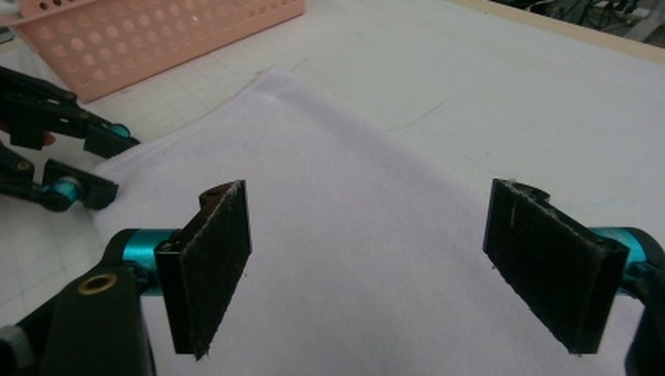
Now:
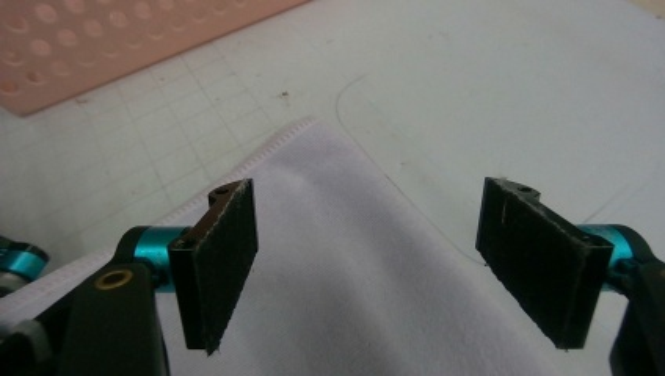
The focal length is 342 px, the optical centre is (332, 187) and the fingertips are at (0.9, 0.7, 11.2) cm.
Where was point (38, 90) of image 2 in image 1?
[100, 83]
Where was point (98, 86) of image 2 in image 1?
[136, 82]
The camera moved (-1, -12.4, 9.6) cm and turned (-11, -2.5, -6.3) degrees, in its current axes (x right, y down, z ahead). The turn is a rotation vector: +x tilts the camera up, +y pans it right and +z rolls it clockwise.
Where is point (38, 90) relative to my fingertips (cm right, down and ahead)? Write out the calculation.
Same point in image 1: (100, 83)
Lens distortion: small
With the camera's turn undone = (100, 83) rotated by (11, 2.5, 6.3) degrees = (119, -16)
Parallax in y = -16 - 90 = -106 px
Pixels from centre = -16 - 187 = -203 px
Depth = (focal length * move down - pixels from centre * move ahead) / parallax = (342 * (-12.4) - (-203) * 9.6) / (-106) = (-4240.8 - (-1948.8)) / (-106) = -2292 / (-106) = 21.6 cm
Right of the camera ≈ -18.7 cm
Down from the camera ≈ -6.2 cm
From the fingertips = (right, down, depth) - fingertips = (-18.7, -6.2, 21.6) - (0.9, 0.7, 11.2) = (-19.6, -6.9, 10.4) cm
Between the fingers? no
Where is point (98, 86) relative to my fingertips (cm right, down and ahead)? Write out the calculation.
Same point in image 1: (136, 82)
Lens distortion: small
With the camera's turn undone = (136, 82) rotated by (11, 2.5, 6.3) degrees = (156, -14)
Parallax in y = -14 - 86 = -100 px
Pixels from centre = -14 - 187 = -201 px
Depth = (focal length * move down - pixels from centre * move ahead) / parallax = (342 * (-12.4) - (-201) * 9.6) / (-100) = (-4240.8 - (-1929.6)) / (-100) = -2311.2 / (-100) = 23.1 cm
Right of the camera ≈ -16.0 cm
Down from the camera ≈ -6.9 cm
From the fingertips = (right, down, depth) - fingertips = (-16.0, -6.9, 23.1) - (0.9, 0.7, 11.2) = (-16.9, -7.6, 11.9) cm
Between the fingers? no
